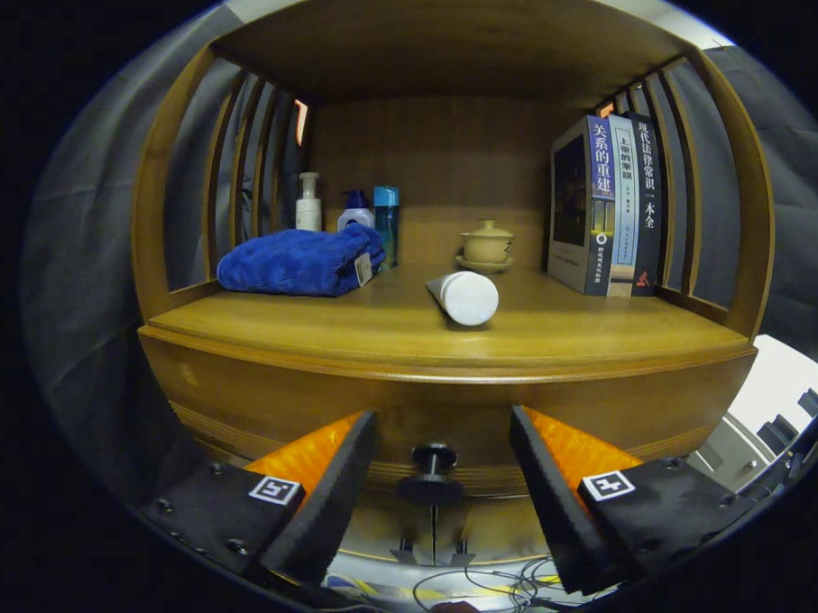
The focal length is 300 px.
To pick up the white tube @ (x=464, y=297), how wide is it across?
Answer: 4.1 cm.
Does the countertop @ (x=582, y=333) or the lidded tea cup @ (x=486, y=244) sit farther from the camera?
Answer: The lidded tea cup.
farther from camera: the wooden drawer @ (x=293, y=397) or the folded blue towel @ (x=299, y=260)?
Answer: The folded blue towel.
